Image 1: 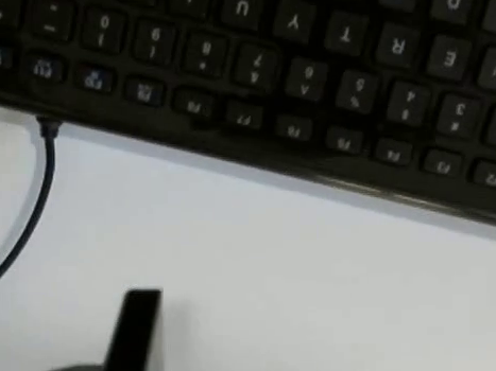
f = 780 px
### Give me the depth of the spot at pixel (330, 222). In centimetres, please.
32.2 cm.

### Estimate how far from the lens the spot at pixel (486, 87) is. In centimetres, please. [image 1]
28.5 cm.

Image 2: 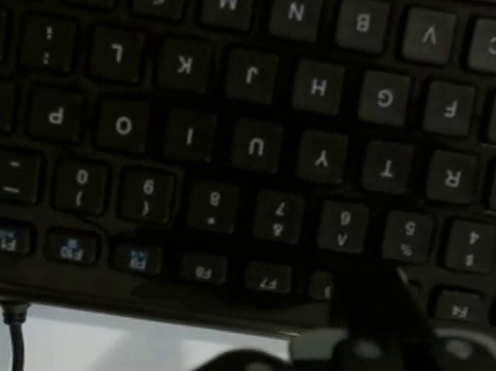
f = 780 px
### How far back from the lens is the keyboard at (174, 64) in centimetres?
21.8 cm.

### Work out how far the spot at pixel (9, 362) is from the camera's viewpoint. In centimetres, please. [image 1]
34.7 cm.

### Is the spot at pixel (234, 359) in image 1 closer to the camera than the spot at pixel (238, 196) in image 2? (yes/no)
No.

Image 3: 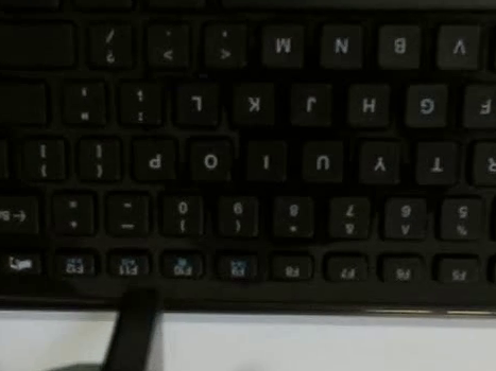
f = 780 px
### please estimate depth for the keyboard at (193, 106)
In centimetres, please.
26.1 cm.

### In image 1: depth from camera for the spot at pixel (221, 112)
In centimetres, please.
29.2 cm.

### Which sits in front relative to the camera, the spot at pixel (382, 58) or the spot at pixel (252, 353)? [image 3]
The spot at pixel (382, 58).

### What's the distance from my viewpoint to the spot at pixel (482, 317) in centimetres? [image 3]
27.6 cm.

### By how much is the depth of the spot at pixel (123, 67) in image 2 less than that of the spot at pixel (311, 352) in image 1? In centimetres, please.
12.2 cm.

